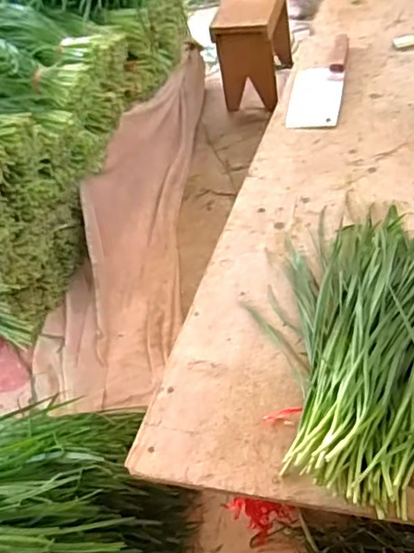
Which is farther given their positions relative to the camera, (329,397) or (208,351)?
(208,351)

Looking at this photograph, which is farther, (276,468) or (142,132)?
(142,132)

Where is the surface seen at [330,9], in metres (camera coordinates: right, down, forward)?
(0.281, -0.555, 1.298)

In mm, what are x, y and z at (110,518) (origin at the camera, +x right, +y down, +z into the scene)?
(-141, 349, 739)

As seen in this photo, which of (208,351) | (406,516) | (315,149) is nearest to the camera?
(406,516)

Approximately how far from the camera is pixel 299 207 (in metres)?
0.82

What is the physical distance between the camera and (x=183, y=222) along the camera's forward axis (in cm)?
150.6

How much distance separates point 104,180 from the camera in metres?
1.45

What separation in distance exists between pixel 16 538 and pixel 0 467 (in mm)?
146

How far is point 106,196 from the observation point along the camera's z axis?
144.8 centimetres

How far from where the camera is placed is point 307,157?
0.91 metres

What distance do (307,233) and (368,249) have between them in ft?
0.33

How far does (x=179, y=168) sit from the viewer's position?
5.378ft

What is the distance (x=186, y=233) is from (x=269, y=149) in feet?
1.84

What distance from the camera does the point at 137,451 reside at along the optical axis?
1.863 ft

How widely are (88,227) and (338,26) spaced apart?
2.288ft

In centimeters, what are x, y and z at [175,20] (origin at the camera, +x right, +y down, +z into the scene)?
(-6.4, -65.2, 166.3)

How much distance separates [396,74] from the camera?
104.0 cm

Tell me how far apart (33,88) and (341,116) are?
0.69 meters

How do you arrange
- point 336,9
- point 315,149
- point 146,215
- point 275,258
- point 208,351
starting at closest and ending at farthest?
point 208,351
point 275,258
point 315,149
point 336,9
point 146,215

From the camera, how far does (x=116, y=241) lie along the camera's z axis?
4.647 ft

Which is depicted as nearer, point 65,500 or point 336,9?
point 65,500

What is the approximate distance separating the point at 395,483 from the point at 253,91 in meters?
1.52
